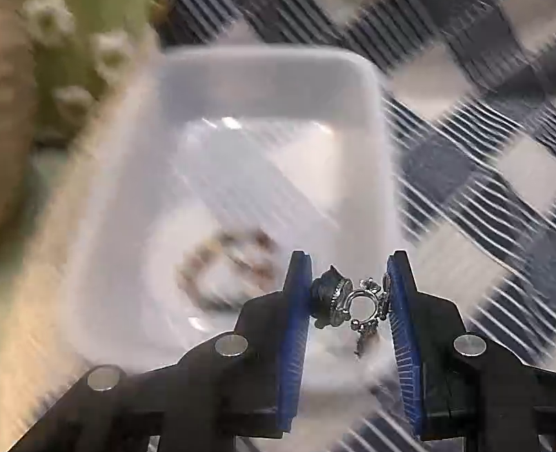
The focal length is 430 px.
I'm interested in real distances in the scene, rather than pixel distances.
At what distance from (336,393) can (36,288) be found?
23.9cm

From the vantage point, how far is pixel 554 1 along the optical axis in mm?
319

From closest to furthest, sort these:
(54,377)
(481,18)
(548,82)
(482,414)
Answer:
(482,414) → (54,377) → (481,18) → (548,82)

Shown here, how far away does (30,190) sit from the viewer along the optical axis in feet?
1.224

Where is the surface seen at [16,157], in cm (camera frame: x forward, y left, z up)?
(26.1, 19.0, 4.0)

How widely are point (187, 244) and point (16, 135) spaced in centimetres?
15.7

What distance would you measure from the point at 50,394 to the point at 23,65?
0.759ft

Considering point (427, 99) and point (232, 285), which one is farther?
point (427, 99)

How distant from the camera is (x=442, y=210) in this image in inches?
13.37

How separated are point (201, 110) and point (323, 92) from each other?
4.72 inches

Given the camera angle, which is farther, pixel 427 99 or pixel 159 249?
pixel 427 99

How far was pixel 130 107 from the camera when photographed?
0.329m

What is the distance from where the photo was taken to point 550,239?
1.032ft

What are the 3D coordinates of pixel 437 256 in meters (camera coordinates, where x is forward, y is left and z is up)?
(0.318, -0.124, -0.026)

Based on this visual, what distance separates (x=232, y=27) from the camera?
38.7 cm

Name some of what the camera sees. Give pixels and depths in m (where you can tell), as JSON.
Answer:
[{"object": "white plastic tray", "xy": [364, 114], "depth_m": 0.329}, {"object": "beaded bracelet", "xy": [226, 260]}]

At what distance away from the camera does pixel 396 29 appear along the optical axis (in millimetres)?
373

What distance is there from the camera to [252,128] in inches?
15.81
